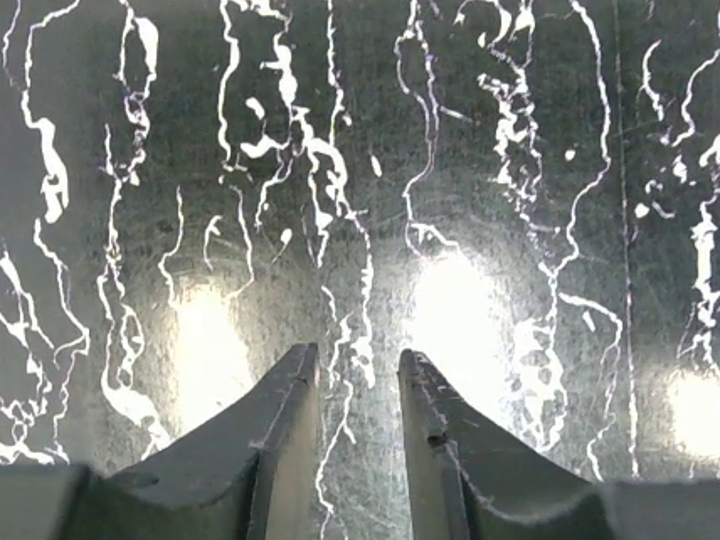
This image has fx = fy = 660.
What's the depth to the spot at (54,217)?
Roughly 34.3 centimetres

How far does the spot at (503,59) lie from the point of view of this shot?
Roughly 34.3 centimetres

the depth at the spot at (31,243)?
Roughly 34.3 centimetres

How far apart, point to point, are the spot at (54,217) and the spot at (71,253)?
Roughly 2.0 centimetres

